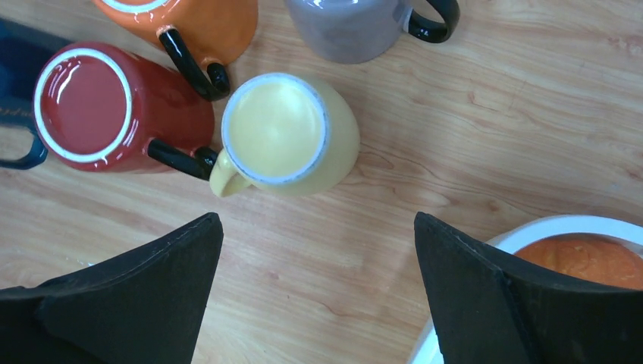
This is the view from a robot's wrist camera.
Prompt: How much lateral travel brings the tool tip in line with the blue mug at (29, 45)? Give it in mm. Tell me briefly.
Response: Just about 193 millimeters to the left.

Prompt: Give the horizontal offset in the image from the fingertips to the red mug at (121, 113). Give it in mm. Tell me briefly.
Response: It's 113 millimeters to the left.

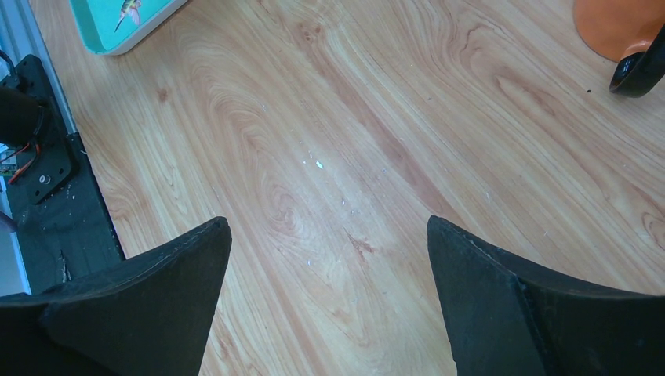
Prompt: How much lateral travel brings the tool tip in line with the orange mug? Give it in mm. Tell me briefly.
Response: Just about 177 millimeters to the right.

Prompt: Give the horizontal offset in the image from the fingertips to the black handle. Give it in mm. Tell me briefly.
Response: It's 172 millimeters to the right.

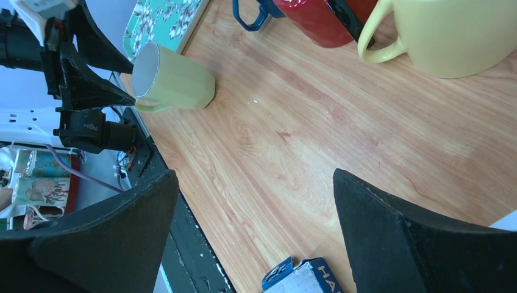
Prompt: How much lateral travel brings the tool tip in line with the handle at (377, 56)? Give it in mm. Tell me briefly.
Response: Just about 123 millimeters to the right.

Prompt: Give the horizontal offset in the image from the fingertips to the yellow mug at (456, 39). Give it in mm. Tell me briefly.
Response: It's 139 millimeters to the right.

